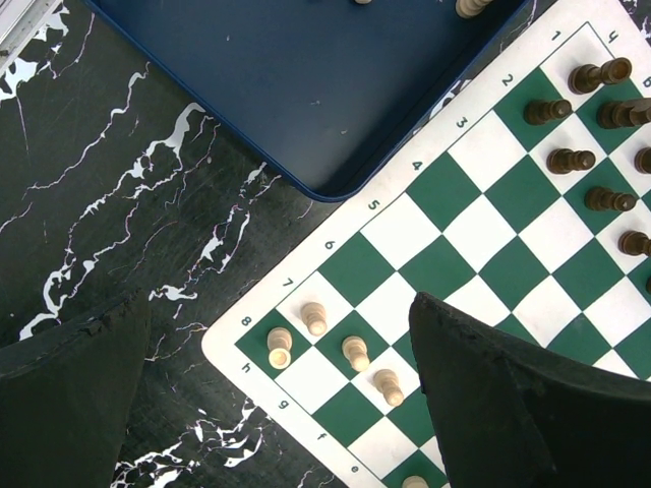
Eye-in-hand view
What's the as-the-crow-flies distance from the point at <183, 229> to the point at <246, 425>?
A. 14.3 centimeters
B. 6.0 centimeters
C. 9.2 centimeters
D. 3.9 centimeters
A.
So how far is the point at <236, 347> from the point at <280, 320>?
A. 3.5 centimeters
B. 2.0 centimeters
A.
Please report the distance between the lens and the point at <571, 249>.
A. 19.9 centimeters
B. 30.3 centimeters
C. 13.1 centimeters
B.
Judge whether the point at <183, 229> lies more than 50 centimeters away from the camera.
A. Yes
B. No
B.
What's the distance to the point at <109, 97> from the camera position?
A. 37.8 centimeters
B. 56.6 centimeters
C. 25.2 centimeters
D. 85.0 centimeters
C.
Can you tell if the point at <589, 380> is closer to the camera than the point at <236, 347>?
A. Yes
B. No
A.
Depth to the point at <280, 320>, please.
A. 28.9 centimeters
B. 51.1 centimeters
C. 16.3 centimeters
A.
